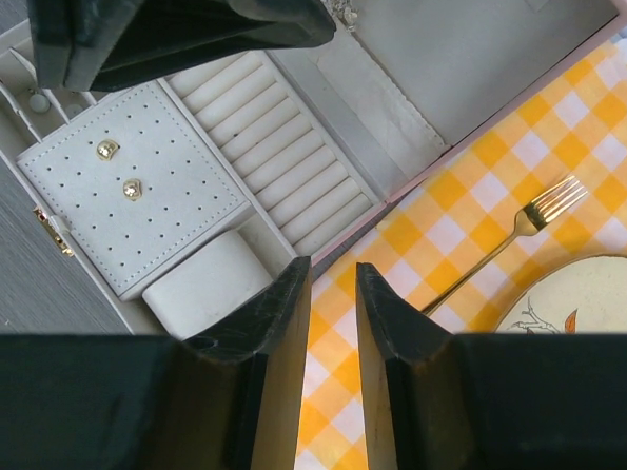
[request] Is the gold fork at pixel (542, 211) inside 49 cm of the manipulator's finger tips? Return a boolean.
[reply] True
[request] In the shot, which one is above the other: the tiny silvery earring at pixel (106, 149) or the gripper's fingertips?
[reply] In the shot, the tiny silvery earring at pixel (106, 149) is above the gripper's fingertips.
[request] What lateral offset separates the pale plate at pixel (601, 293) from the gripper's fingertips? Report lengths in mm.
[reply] About 216 mm right.
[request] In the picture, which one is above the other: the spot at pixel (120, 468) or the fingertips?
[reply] In the picture, the fingertips are above the spot at pixel (120, 468).
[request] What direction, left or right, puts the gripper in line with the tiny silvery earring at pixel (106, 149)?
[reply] The answer is left.
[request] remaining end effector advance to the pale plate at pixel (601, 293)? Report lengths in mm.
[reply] Around 87 mm forward.
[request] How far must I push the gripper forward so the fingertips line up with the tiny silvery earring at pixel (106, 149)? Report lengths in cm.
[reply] Around 11 cm forward.
